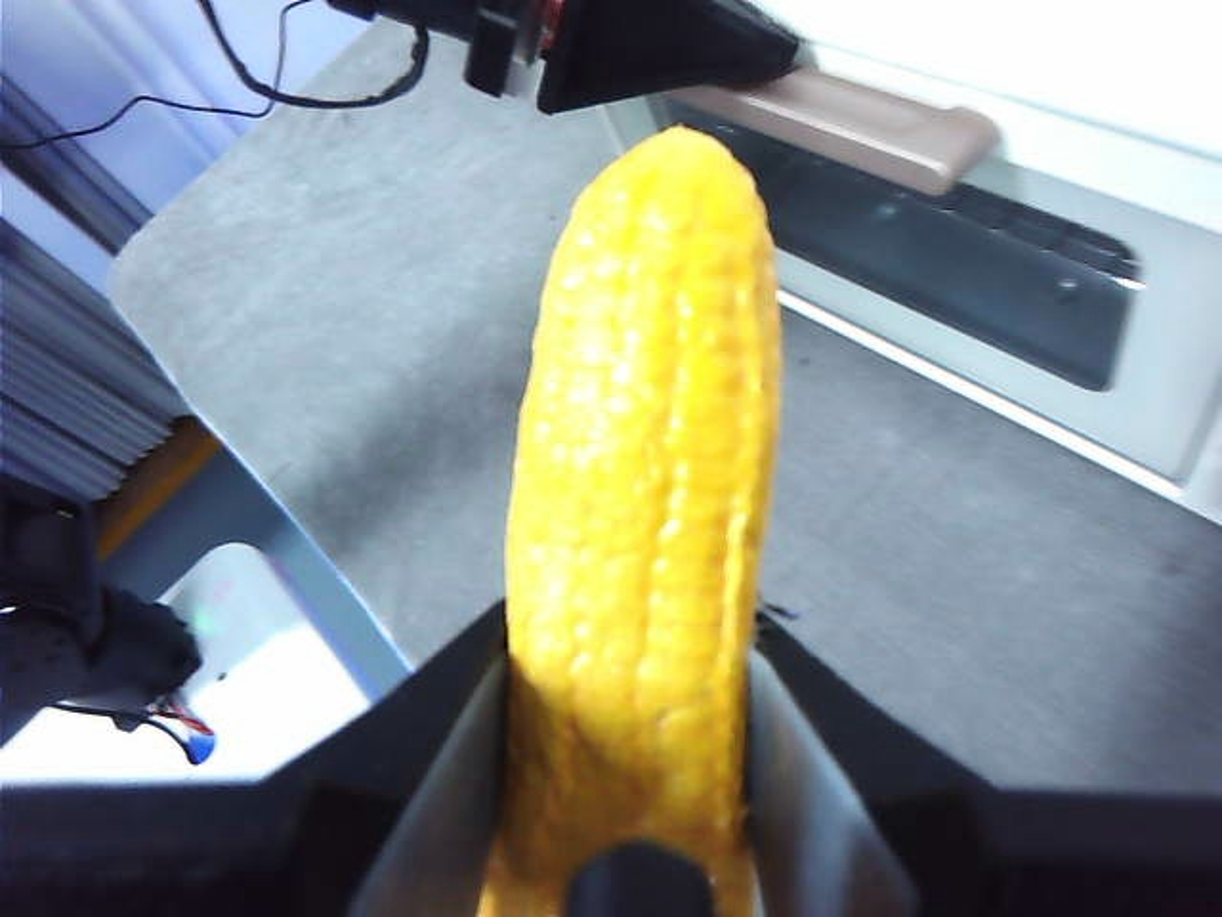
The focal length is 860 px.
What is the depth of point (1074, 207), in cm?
25.9
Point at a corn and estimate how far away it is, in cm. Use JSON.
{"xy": [650, 518], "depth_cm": 10.0}
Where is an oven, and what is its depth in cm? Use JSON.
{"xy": [1070, 247], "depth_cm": 27.4}
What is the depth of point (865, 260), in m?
0.367
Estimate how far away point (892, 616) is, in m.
0.381
